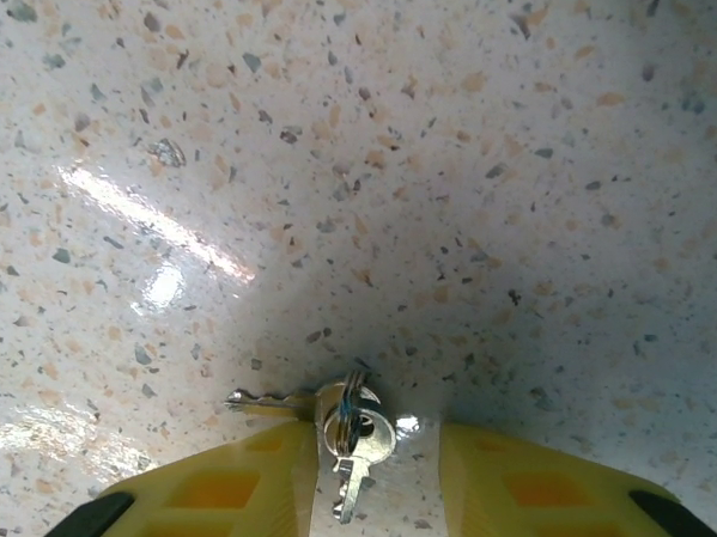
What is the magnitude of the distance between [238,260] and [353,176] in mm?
25

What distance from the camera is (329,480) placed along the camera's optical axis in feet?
0.312

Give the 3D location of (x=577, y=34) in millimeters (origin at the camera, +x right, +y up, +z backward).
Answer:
(33, 35, -69)

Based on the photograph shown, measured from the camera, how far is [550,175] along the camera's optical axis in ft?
0.247

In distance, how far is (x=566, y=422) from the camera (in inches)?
3.47

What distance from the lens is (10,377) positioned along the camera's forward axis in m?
0.093

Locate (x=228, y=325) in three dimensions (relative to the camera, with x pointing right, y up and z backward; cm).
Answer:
(-2.4, -1.1, -8.7)

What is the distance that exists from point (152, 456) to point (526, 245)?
0.084 meters

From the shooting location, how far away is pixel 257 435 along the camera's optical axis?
0.084 meters

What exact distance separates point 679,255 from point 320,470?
78 mm

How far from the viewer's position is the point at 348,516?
0.312ft

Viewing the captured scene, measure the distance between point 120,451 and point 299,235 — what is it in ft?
0.198

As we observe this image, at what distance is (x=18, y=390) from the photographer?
94 mm

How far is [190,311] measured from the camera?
8.6 cm

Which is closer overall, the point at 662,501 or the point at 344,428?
the point at 662,501

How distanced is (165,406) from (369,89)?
7.1 centimetres

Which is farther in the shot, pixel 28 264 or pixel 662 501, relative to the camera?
pixel 28 264

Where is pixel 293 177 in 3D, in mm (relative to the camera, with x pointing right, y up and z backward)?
(-11, 15, -78)

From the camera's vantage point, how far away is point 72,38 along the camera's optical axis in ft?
0.244
